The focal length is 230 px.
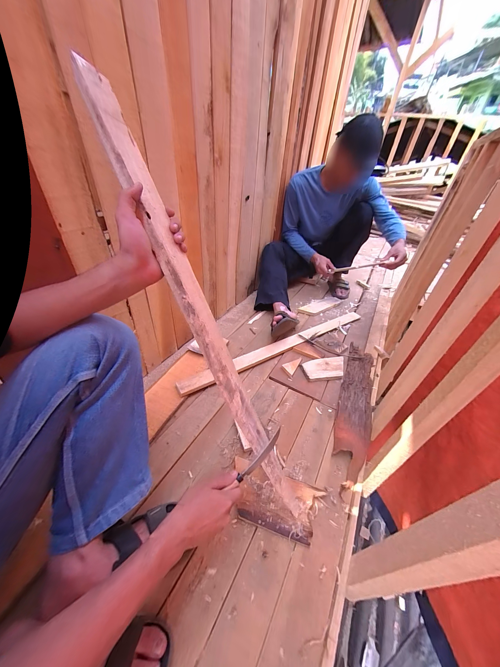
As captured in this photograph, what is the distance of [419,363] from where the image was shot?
57.2cm

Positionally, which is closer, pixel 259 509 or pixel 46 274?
pixel 46 274

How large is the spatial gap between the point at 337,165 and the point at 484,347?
3.581 feet

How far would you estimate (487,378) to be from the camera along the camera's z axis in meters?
0.321

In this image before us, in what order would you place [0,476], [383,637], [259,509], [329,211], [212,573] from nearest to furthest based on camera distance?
[0,476]
[212,573]
[259,509]
[383,637]
[329,211]

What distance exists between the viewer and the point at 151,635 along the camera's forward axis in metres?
0.368

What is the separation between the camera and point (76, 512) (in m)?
0.363

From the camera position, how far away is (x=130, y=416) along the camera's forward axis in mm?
416

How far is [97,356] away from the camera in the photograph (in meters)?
0.354

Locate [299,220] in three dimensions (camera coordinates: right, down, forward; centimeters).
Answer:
(28.9, -66.2, 134.1)

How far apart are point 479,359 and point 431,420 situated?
0.135 metres

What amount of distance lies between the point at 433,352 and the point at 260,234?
92.1 centimetres

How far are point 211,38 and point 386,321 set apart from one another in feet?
4.101

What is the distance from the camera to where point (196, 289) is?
39.0cm

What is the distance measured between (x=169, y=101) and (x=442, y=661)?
5.115 ft

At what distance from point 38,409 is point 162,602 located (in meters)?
0.417

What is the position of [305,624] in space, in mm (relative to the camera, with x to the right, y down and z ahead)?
(97, 506, 400)

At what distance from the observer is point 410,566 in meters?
0.294

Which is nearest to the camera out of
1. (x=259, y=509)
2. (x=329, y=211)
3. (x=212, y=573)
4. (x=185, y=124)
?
(x=212, y=573)

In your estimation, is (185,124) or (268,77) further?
(268,77)

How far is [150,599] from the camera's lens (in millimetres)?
418

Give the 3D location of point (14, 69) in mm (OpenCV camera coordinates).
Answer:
(-351, -393, 342)

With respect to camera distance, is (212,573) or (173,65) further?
(173,65)
